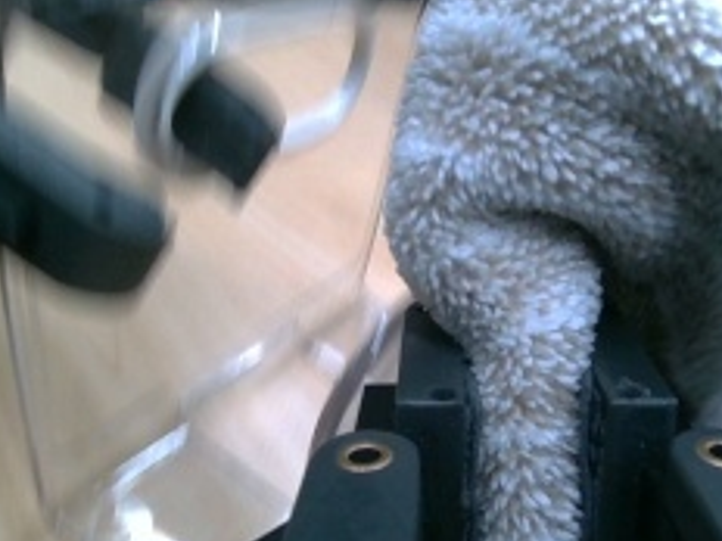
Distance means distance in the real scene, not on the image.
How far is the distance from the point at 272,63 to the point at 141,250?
357mm

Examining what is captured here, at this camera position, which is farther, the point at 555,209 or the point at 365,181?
the point at 365,181

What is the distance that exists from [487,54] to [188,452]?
17.4 centimetres

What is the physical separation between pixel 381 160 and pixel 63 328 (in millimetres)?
194

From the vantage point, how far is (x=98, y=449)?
0.700 ft

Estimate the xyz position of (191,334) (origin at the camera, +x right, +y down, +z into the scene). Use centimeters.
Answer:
(-6.1, 2.4, 25.6)

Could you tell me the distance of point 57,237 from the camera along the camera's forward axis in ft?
0.381

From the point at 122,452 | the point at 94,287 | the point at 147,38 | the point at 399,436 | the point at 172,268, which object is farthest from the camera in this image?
the point at 172,268

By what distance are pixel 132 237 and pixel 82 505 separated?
11.6cm

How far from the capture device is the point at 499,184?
81 millimetres

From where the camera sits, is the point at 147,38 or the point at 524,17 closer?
the point at 524,17

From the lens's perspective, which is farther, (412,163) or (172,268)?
(172,268)

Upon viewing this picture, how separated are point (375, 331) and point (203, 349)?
0.213ft

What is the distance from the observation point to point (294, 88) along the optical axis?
430 mm

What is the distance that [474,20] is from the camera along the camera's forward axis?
0.271 feet

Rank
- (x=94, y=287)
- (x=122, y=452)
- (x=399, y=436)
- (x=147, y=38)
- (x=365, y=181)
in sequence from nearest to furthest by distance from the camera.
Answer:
(x=399, y=436) < (x=94, y=287) < (x=147, y=38) < (x=122, y=452) < (x=365, y=181)

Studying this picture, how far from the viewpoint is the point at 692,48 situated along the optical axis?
0.239ft

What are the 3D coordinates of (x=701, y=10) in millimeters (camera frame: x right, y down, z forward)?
(39, -30, 74)

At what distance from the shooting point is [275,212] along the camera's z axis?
1.062 ft

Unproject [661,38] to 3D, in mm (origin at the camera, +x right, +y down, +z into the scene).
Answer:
(34, -27, 74)

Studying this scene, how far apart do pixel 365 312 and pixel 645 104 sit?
0.211m

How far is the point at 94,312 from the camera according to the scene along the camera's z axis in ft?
0.841

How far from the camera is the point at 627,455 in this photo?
0.231 feet
